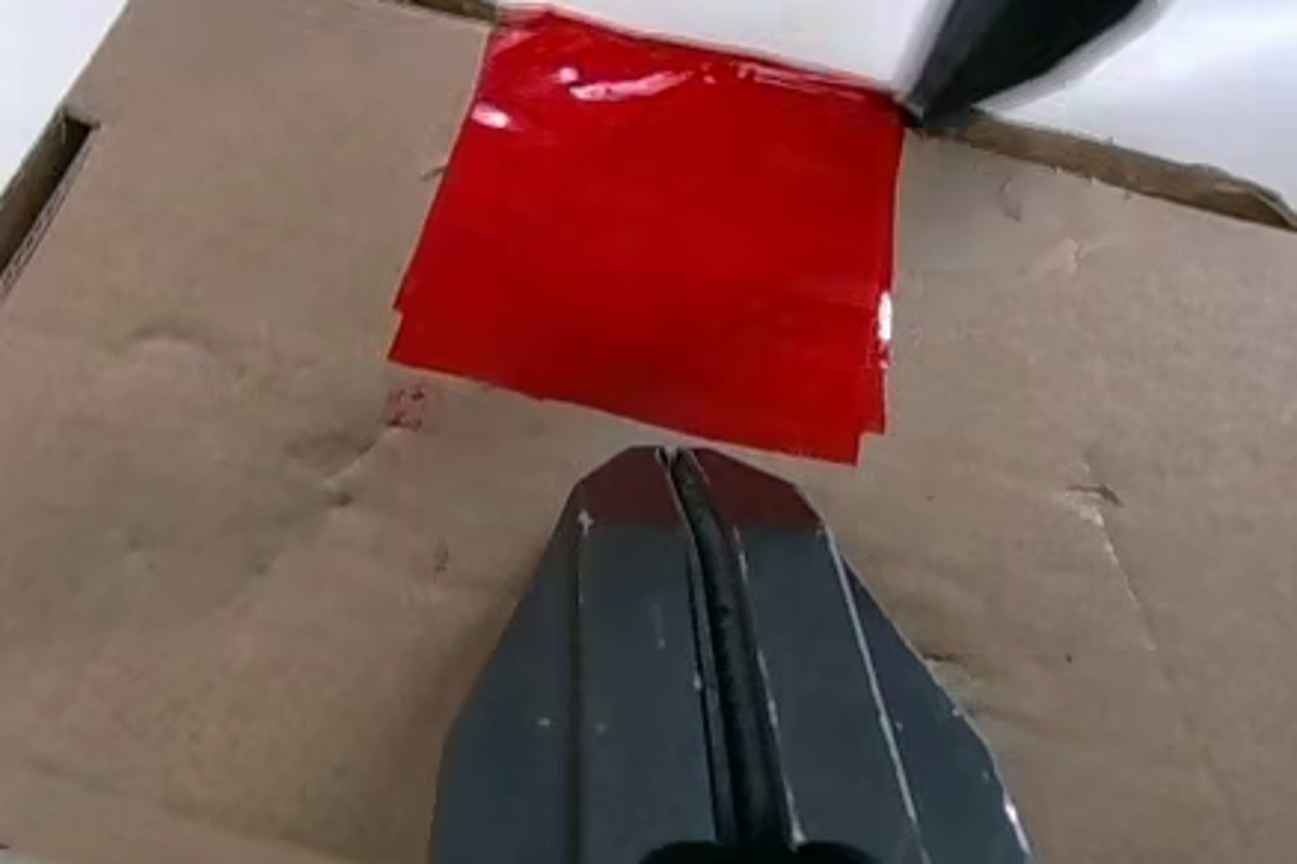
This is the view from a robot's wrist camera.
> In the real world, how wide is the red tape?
For the red tape, the width is 4.5 cm.
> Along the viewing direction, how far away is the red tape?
The distance between the lens and the red tape is 11.6 cm.
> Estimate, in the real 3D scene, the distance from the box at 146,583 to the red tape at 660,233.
From the box at 146,583 to the red tape at 660,233 it is 5.7 cm.
